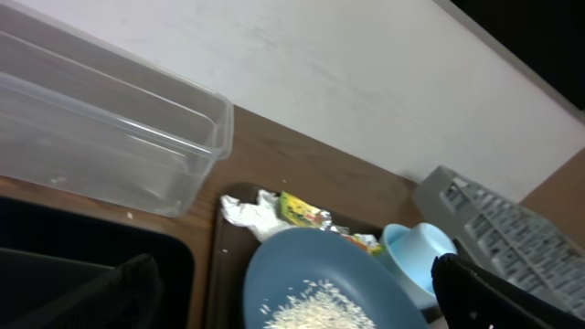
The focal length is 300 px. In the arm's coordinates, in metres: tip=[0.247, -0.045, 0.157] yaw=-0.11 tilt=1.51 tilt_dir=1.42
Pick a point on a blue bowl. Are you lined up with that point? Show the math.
Blue bowl: pixel (305, 254)
Where the gripper would land if it went straight down: below the picture
Gap right in the picture ≈ 0.093 m
Gap up in the picture ≈ 0.156 m
Picture right, in the arm's axes = (cos(yaw), sin(yaw)) = (cos(-0.11), sin(-0.11)) = (0.994, -0.110)
Picture up, in the arm's axes = (-sin(yaw), cos(yaw)) = (0.110, 0.994)
Move = gap right · picture right + gap up · picture up = 0.093 · (0.994, -0.110) + 0.156 · (0.110, 0.994) = (0.110, 0.145) m
New position = tip + move = (0.247, -0.045) + (0.110, 0.145) = (0.357, 0.100) m
Length of the move = √(0.110² + 0.145²) = 0.182 m
Lined up (within 0.02 m)? 0.182 ≥ 0.02, so no
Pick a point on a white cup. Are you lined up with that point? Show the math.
White cup: pixel (425, 243)
Where the gripper would land if it went straight down: below the picture
Gap right in the picture ≈ 0.239 m
Gap up in the picture ≈ 0.203 m
Picture right, in the arm's axes = (cos(yaw), sin(yaw)) = (cos(-0.11), sin(-0.11)) = (0.994, -0.110)
Picture up, in the arm's axes = (-sin(yaw), cos(yaw)) = (0.110, 0.994)
Move = gap right · picture right + gap up · picture up = 0.239 · (0.994, -0.110) + 0.203 · (0.110, 0.994) = (0.260, 0.175) m
New position = tip + move = (0.247, -0.045) + (0.260, 0.175) = (0.507, 0.130) m
Length of the move = √(0.260² + 0.175²) = 0.313 m
Lined up (within 0.02 m)? 0.313 ≥ 0.02, so no
